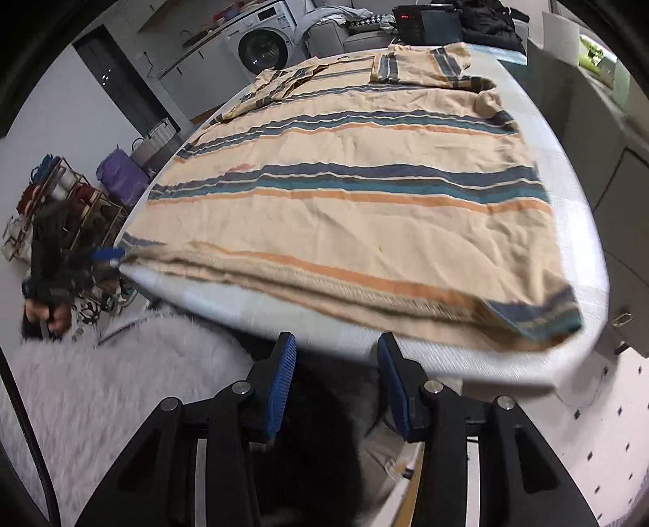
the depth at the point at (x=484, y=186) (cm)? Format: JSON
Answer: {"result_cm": 14.7}
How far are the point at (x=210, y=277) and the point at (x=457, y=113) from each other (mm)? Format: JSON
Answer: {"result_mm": 296}
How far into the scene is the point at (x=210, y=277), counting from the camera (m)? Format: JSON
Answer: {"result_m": 0.202}
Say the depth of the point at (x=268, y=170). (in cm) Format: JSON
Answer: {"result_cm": 23.9}
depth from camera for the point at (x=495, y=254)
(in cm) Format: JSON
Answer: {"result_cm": 12.6}
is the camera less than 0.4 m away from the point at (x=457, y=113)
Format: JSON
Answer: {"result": true}
